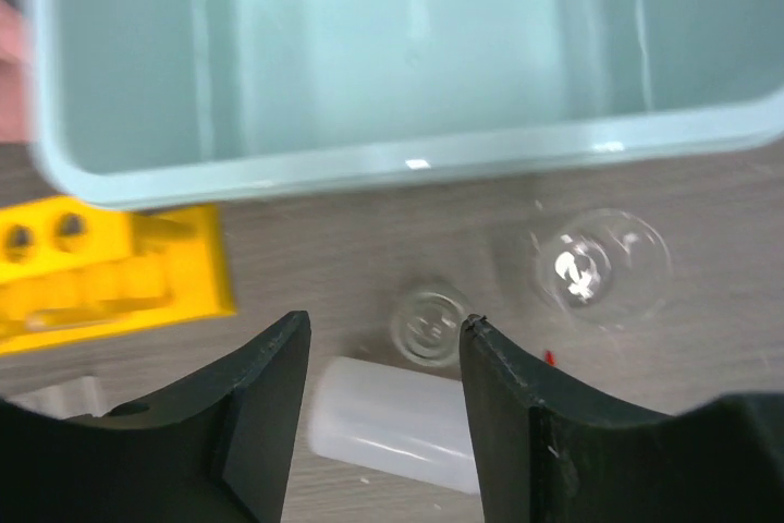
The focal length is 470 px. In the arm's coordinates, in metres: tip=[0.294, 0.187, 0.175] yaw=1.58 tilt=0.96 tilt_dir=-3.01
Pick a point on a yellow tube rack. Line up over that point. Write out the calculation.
Yellow tube rack: at (20, 275)
Spot straight below the gripper: (426, 313)
Offset right in the picture ~ -0.206 m
Offset up in the picture ~ 0.021 m
Picture right, in the arm's axes = (cos(yaw), sin(yaw)) = (cos(1.58), sin(1.58)) = (-0.009, 1.000)
Picture up, in the arm's axes = (-sin(yaw), cos(yaw)) = (-1.000, -0.009)
Move = offset right * picture right + offset up * picture up = -0.206 * (-0.009, 1.000) + 0.021 * (-1.000, -0.009) = (-0.019, -0.206) m
Goal = tip + move = (0.294, 0.187) + (-0.019, -0.206) = (0.275, -0.019) m
Distance to move = sqrt((-0.019)**2 + (-0.206)**2) = 0.207 m
Lined up before the move (within 0.02 m)? 0.207 >= 0.02, so no
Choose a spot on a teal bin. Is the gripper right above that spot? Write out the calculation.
Teal bin: at (211, 98)
Spot straight below the gripper: (426, 313)
Offset right in the picture ~ -0.137 m
Offset up in the picture ~ 0.139 m
Picture right, in the arm's axes = (cos(yaw), sin(yaw)) = (cos(1.58), sin(1.58)) = (-0.009, 1.000)
Picture up, in the arm's axes = (-sin(yaw), cos(yaw)) = (-1.000, -0.009)
Move = offset right * picture right + offset up * picture up = -0.137 * (-0.009, 1.000) + 0.139 * (-1.000, -0.009) = (-0.138, -0.138) m
Goal = tip + move = (0.294, 0.187) + (-0.138, -0.138) = (0.156, 0.049) m
Distance to move = sqrt((-0.138)**2 + (-0.138)**2) = 0.195 m
Lined up (within 0.02 m)? 0.195 >= 0.02, so no
